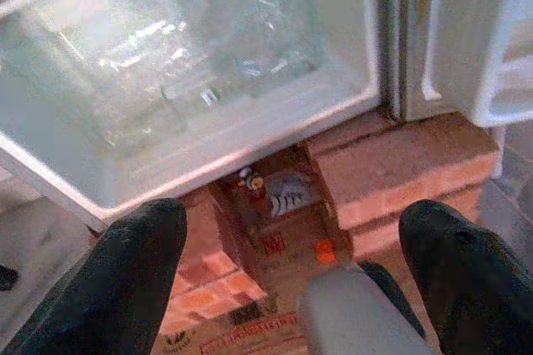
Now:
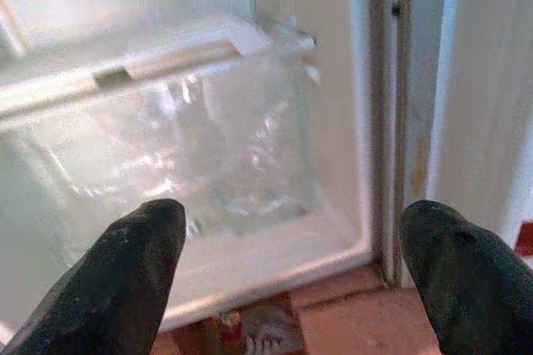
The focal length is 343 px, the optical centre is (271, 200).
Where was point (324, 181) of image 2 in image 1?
[331, 32]
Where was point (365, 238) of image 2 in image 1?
[372, 82]
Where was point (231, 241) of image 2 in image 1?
[248, 102]
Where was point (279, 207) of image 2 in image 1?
[290, 64]
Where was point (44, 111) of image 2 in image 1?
out of view
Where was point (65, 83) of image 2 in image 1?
out of view
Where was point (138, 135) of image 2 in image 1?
[143, 1]
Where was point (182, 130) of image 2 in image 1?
out of view
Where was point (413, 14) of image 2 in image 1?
out of view
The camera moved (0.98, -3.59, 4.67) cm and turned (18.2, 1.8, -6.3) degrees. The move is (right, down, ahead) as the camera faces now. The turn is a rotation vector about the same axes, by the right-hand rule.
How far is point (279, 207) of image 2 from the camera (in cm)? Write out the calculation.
In image 1: (290, 64)
Lens distortion: small
Corrected for the turn = (290, 64) rotated by (-18.2, -1.8, 6.3) degrees = (286, 181)
Parallax in y = 181 - 207 = -26 px
Pixels from centre = 181 - 200 = -19 px
Depth = (focal length · move down - pixels from centre · move ahead) / parallax = (343 · (-3.59) - (-19) · 4.67) / (-26) = (-1231.37 - (-88.73)) / (-26) = -1142.64 / (-26) = 43.9 cm
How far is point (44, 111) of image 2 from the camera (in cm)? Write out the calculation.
In image 1: out of view, so can't triangulate
Estimated depth ≈ 30.7 cm
